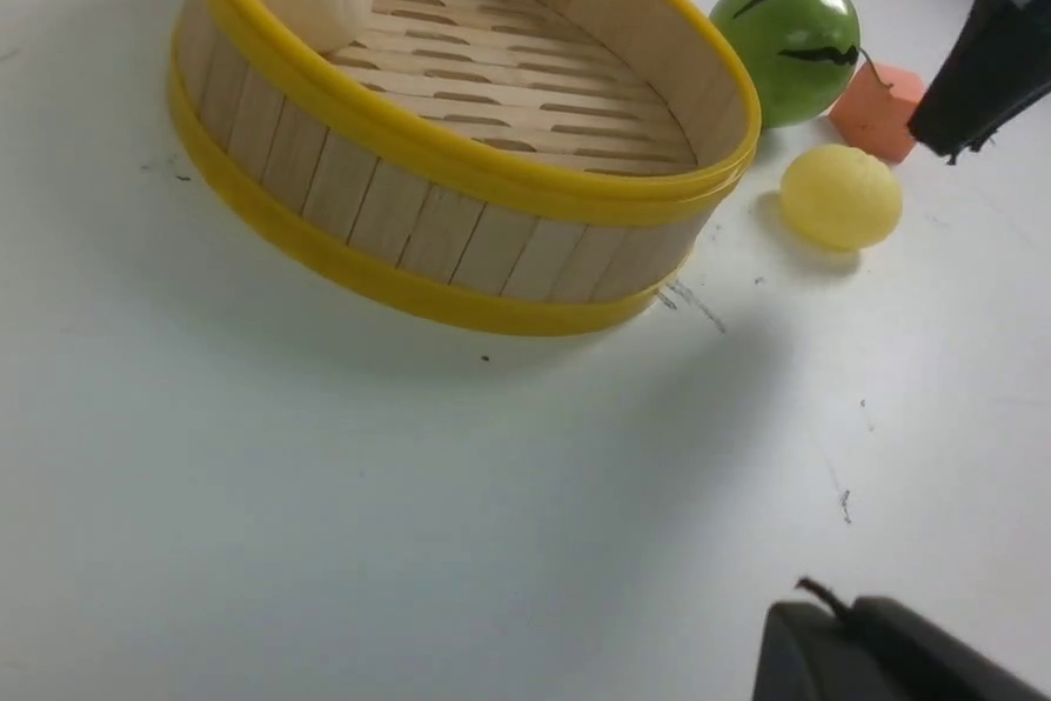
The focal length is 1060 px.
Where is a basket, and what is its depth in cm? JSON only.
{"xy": [414, 229], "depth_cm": 35.2}
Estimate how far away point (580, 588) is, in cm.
31.6
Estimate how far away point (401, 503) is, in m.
0.313
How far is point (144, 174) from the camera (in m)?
0.373
